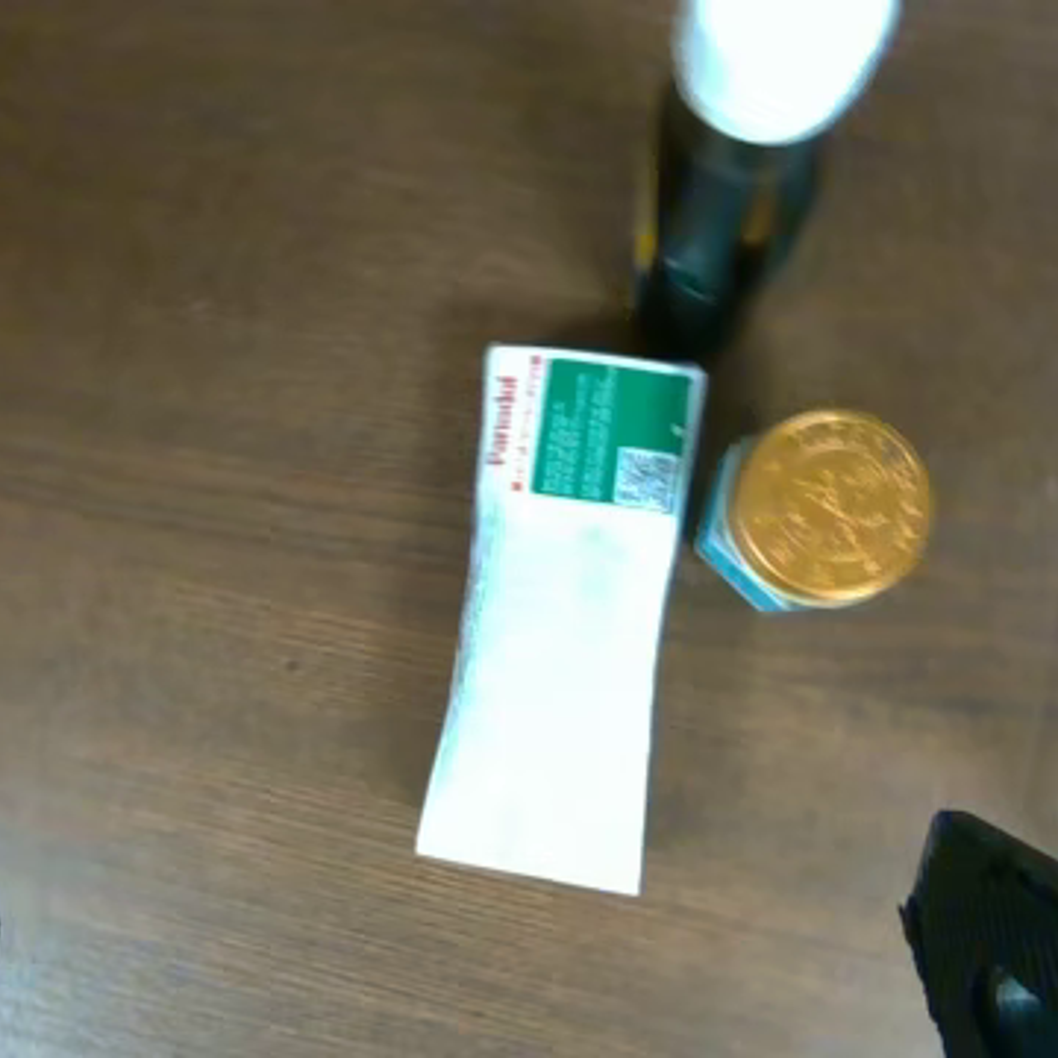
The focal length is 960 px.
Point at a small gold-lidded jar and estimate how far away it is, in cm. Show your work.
Location: (821, 504)
Edges: (774, 430), (854, 600)
Size in pixels = √((854 - 774)² + (600 - 430)²) = 188 px
Real size ≈ 3.8 cm
Distance = focal length × real size / size in pixels = 960 × 3.8 / 188 = 19.4 cm
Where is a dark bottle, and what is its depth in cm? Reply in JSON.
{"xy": [774, 57], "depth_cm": 14.4}
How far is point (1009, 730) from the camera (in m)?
0.232
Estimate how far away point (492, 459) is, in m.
0.224
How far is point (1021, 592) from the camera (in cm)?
23.6
